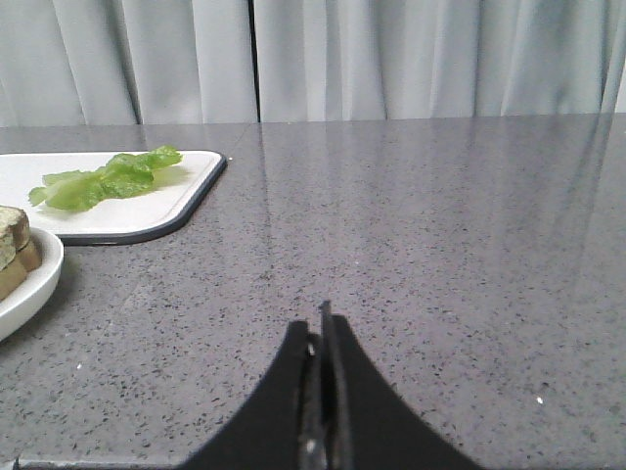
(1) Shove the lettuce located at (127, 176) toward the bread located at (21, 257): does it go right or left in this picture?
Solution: left
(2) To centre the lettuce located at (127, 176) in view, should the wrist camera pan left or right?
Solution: left
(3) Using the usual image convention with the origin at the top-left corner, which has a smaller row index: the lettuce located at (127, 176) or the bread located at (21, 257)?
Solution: the lettuce
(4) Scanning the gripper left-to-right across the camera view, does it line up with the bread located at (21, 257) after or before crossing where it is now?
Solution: before
